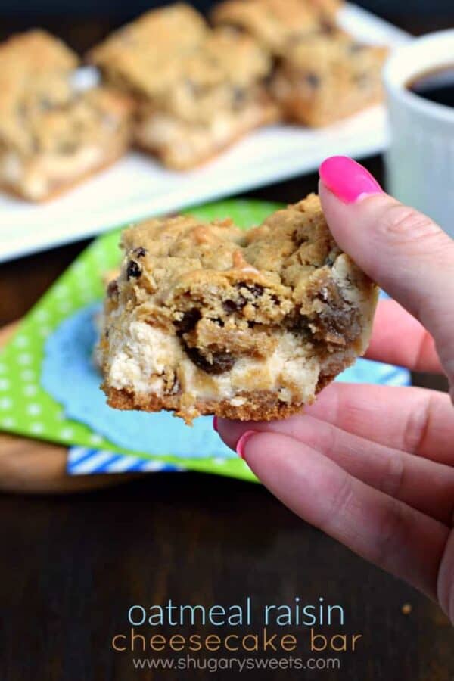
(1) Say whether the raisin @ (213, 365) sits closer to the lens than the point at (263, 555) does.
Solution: Yes.
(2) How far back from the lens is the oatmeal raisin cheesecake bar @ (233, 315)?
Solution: About 28.7 centimeters.
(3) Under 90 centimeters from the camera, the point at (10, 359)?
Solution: Yes.
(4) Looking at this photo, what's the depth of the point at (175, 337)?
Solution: About 29.1 centimeters.
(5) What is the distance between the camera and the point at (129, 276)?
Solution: About 29.5 centimeters.
